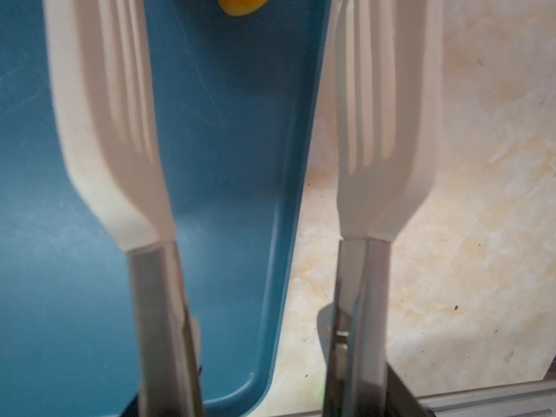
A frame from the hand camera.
1. Which way should the end effector shift to line up with the dark teal tray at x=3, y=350, left or right?
Left
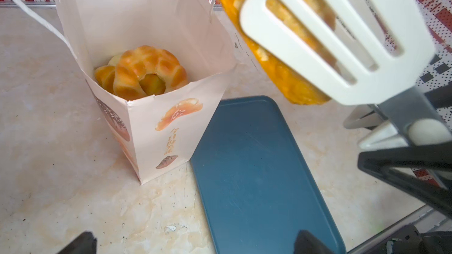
2. Which way should the end effector shift to line up with the dark teal tray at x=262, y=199, left or right?
Right
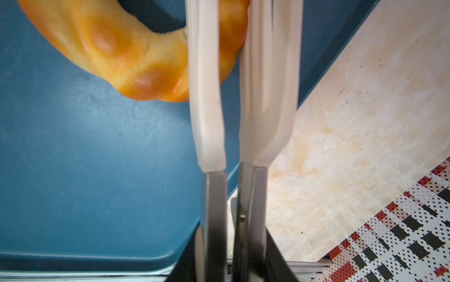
3. Which way should the end effector shift to line up with the long golden bread roll, left or right?
Left
